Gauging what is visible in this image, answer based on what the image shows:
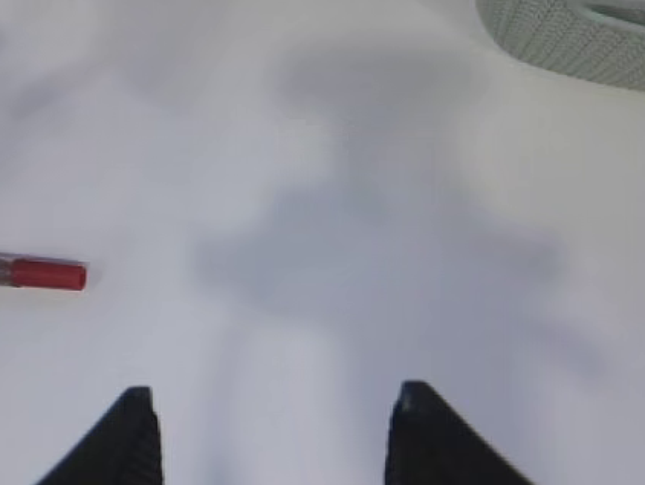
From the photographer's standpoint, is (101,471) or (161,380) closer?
(101,471)

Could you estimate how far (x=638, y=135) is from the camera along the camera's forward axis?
0.375 metres

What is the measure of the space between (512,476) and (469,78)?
31.5cm

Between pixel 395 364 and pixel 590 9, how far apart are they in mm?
171

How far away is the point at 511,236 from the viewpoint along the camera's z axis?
14.35 inches

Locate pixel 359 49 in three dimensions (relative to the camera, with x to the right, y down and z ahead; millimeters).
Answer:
(19, -98, 385)

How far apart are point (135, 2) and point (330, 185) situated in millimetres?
143

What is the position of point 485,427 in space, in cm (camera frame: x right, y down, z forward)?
(7.4, 8.4, 34.6)

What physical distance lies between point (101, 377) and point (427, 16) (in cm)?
24.2

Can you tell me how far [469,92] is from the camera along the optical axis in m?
0.380

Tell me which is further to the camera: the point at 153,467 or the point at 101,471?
the point at 153,467

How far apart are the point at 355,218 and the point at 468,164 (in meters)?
0.061

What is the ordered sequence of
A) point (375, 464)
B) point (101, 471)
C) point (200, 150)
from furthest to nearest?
point (200, 150) > point (375, 464) > point (101, 471)

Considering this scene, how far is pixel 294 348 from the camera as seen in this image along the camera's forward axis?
35.3 cm

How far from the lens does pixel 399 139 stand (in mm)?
374

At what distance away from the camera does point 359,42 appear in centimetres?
38.5

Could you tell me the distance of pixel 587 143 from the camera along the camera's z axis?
37.4 centimetres

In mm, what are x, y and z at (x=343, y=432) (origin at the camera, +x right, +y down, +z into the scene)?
(9, 87, 345)

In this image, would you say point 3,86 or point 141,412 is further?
point 3,86

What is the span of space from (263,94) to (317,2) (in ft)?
0.186

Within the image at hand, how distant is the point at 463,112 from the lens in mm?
378

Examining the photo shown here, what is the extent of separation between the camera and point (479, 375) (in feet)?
1.150

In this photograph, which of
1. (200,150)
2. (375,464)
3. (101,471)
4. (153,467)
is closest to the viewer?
(101,471)
